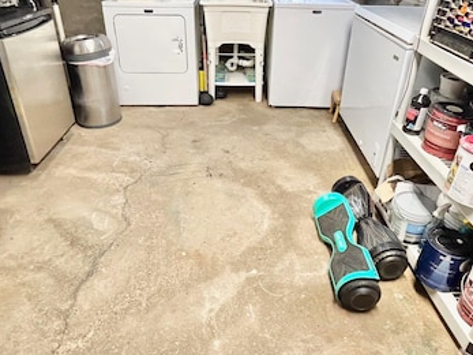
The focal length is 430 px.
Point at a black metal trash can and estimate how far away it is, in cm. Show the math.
Location: (92, 79)
Edges: (83, 34), (101, 126)
Size in pixels = sqrt((101 - 83)**2 + (126 - 34)**2) = 94 px
True size ~ 65.2 cm
Depth = focal length * true size / size in pixels = 430 * 65.2 / 94 = 298.3 cm
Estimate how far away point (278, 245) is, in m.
2.026
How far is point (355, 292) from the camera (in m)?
1.645
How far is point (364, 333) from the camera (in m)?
1.626
